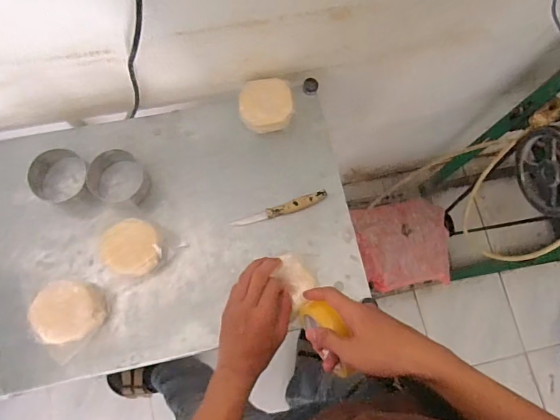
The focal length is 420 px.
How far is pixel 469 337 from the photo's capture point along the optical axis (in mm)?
1318

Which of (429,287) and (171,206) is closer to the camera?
(171,206)

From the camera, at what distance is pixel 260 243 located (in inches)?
25.27

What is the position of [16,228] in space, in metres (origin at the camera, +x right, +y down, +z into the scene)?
(-0.411, 0.030, 0.650)

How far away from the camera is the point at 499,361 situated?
1.315 metres

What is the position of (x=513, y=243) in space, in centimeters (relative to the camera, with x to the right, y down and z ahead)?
(83.0, 11.9, 148.7)

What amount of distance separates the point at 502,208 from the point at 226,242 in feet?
3.491

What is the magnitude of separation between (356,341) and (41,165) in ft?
1.731

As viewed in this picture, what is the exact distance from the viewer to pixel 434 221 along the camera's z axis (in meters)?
1.179

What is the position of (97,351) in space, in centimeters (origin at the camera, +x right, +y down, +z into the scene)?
(-26.1, 20.3, 59.9)

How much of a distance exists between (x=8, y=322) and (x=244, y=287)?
362mm

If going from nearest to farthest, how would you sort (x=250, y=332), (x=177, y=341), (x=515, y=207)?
(x=250, y=332), (x=177, y=341), (x=515, y=207)

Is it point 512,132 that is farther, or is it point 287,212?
point 512,132

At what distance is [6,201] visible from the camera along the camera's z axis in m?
0.659

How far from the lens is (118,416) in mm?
1232

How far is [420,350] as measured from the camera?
419 millimetres

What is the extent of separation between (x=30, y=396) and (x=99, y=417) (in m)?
0.199

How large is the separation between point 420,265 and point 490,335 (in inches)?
15.37

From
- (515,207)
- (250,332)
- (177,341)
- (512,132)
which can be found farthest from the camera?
(515,207)

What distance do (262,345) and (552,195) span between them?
617 mm

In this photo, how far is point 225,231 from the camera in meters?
0.650

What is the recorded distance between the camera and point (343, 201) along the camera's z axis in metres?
0.658

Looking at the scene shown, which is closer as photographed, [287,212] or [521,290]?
[287,212]
